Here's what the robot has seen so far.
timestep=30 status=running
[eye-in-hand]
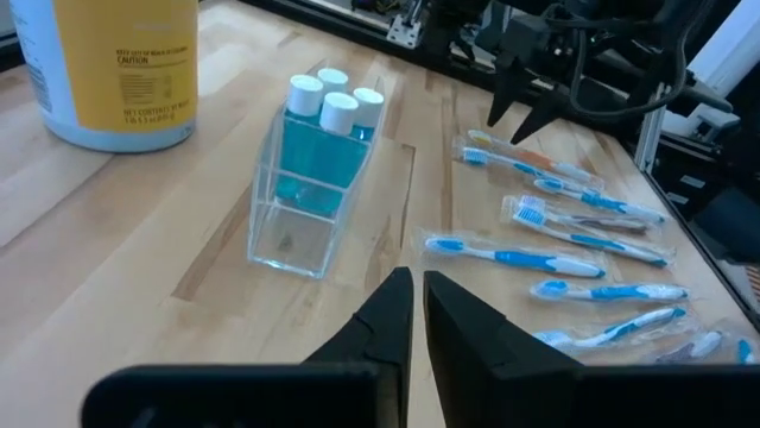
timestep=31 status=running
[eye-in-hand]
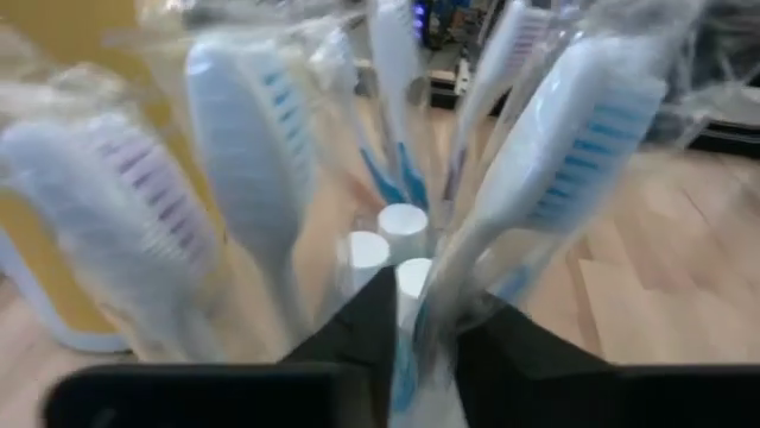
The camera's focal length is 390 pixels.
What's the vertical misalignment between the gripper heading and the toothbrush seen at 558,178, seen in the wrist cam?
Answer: That's 1.5 in up, gripper frame.
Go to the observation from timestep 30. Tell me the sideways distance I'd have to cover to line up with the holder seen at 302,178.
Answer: Roughly 2.7 in to the left.
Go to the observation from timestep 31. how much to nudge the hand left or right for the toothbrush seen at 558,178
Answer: Probably 0.8 in to the right.
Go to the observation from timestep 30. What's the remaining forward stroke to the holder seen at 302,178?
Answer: 6.8 in ahead.
